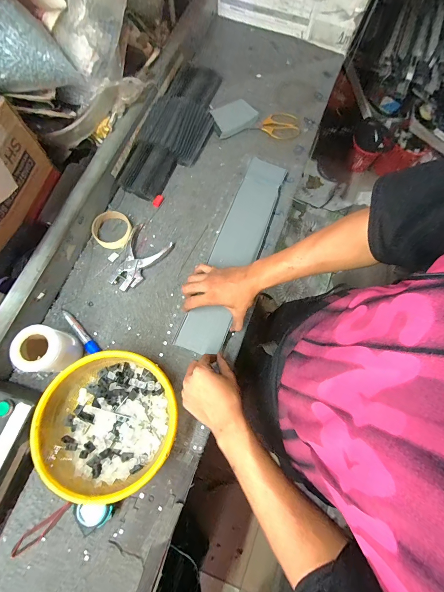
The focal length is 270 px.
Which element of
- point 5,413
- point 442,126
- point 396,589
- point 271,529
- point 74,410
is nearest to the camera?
point 396,589

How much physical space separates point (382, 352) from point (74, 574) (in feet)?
2.028

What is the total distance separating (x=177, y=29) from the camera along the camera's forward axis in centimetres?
74.8

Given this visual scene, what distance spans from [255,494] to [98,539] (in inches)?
12.63

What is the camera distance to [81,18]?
1.611ft

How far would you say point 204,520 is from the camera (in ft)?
4.096

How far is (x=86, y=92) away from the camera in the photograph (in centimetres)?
57.6

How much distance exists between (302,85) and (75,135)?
0.638 metres

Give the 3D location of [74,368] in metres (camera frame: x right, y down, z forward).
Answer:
(-0.260, 0.127, 0.481)

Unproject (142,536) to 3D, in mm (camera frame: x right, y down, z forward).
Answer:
(-142, 431, 490)

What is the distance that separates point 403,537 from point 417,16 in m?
1.864

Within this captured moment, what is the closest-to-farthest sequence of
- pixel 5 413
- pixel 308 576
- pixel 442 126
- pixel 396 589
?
pixel 396 589
pixel 308 576
pixel 5 413
pixel 442 126

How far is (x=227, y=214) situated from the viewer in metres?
0.680

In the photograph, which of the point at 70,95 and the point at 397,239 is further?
the point at 70,95

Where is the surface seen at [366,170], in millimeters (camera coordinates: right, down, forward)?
(885, -771, 1681)

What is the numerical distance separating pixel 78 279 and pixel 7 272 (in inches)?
5.12

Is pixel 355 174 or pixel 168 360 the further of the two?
pixel 355 174

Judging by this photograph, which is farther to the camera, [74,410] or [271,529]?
[74,410]

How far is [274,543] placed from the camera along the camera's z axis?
348mm

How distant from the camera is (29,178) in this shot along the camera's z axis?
1.786ft

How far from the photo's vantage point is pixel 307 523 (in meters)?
0.343

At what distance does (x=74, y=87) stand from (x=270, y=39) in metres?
0.634

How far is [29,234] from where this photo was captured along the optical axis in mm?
589
